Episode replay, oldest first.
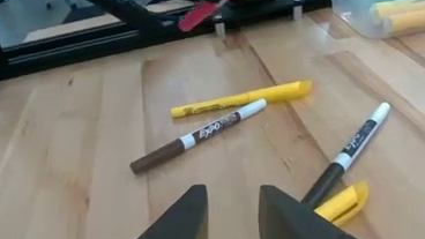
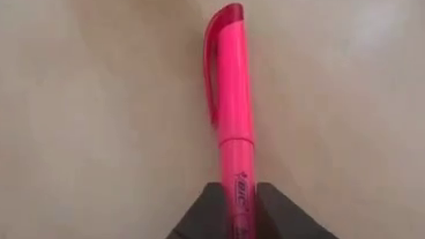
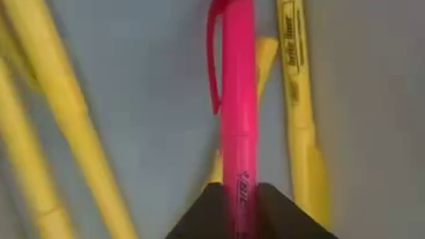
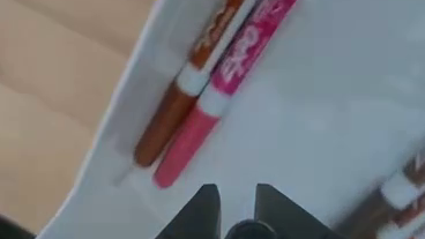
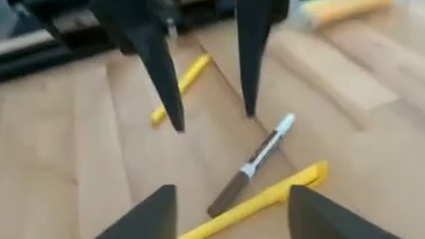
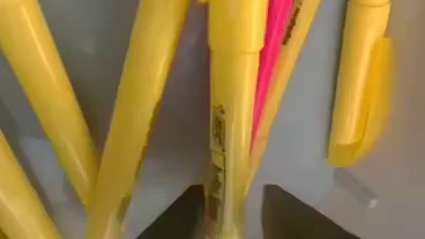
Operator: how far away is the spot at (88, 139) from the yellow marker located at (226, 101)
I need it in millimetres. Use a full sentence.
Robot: Taking depth into account, the yellow marker located at (226, 101) and the spot at (88, 139) are 37 millimeters apart.
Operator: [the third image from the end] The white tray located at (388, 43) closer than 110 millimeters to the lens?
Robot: No
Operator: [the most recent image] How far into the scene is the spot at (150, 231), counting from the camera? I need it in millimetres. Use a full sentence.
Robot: The z-distance from the camera to the spot at (150, 231) is 73 millimeters.
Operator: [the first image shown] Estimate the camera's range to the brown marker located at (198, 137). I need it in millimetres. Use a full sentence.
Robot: From the look of it, the brown marker located at (198, 137) is 318 millimeters from the camera.
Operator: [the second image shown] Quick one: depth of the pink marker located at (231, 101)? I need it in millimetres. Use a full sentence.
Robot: From the look of it, the pink marker located at (231, 101) is 114 millimeters from the camera.
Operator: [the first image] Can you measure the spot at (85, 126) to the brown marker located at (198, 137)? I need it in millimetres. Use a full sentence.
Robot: Measured in 3D, the distance from the spot at (85, 126) to the brown marker located at (198, 137) is 126 millimeters.
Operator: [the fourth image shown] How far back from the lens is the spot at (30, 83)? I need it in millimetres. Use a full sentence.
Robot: From where the picture was taken, the spot at (30, 83) is about 196 millimeters away.
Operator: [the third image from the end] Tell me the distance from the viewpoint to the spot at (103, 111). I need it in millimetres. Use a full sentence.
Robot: Measured from the camera, the spot at (103, 111) is 191 millimeters away.
